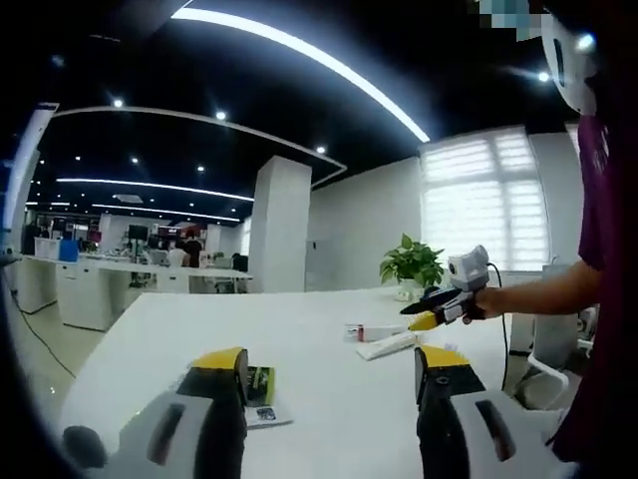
How far into the scene is the green packet located at (259, 384), counting from the camera?
Approx. 0.26 meters
Compute the depth of the spot at pixel (304, 208) in camera coordinates.
Approx. 3.23 meters
Compute the depth of the spot at pixel (490, 172) in camera coordinates.
Approx. 1.88 meters
What's the range from the camera to the spot at pixel (366, 122)?
Approx. 2.42 meters
The spot at pixel (304, 208) and the green packet located at (259, 384): distance?
Approx. 3.11 meters
Say the depth of the spot at pixel (409, 420).
Approx. 0.19 meters
Compute the norm of the vector from the spot at pixel (429, 230) to the spot at pixel (409, 420).
Approx. 2.72 meters
